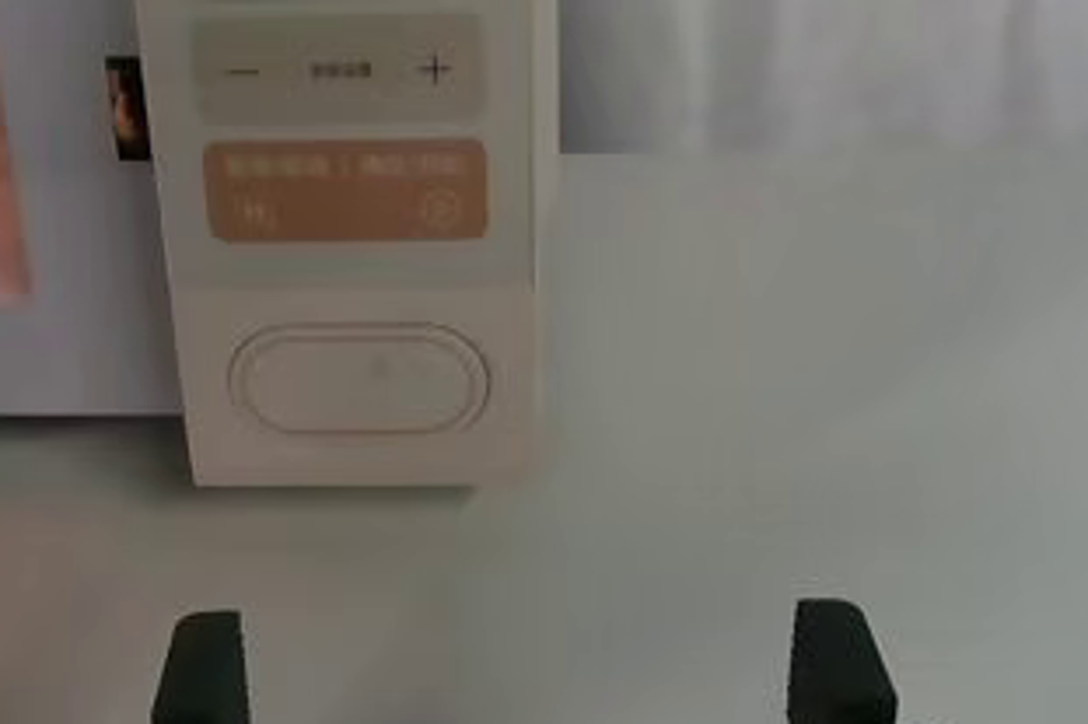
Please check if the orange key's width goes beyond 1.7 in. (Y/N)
N

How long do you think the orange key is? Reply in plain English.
Based on the photo, the length of the orange key is estimated at 2.3 in.

